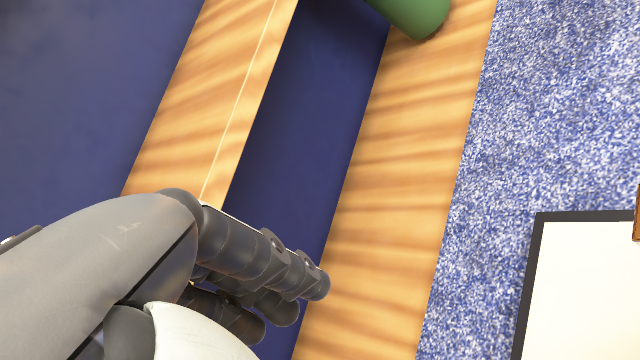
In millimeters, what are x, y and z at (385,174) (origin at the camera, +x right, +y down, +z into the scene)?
(116, -10, 946)

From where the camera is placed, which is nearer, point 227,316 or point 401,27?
point 227,316

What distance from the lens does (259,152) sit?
0.920 meters

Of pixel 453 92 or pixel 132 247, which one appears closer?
pixel 132 247

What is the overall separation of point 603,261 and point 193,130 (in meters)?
0.478

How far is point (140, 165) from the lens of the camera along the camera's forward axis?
2.484ft

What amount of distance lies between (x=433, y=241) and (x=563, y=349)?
27.8cm

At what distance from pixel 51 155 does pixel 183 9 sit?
310mm

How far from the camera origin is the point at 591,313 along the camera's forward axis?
1.753 ft

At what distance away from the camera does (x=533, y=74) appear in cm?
75.5

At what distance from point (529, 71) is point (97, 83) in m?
0.619

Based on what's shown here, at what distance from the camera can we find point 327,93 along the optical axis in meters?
1.023

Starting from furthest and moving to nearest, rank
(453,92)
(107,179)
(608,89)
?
(453,92) > (107,179) > (608,89)

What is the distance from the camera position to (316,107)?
1.004m

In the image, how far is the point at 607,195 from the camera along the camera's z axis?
0.598 meters

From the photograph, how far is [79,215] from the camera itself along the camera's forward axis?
0.300ft

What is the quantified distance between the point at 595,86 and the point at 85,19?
0.695m

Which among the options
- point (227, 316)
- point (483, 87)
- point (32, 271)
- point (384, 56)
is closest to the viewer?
point (32, 271)

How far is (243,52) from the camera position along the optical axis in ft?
2.062

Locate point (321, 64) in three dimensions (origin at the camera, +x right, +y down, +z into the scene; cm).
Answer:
(0.3, -22.1, 101.9)

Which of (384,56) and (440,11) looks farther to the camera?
(384,56)

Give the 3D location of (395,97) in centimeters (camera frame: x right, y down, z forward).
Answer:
(14.5, -15.8, 102.1)

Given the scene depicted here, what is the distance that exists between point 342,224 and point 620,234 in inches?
20.08
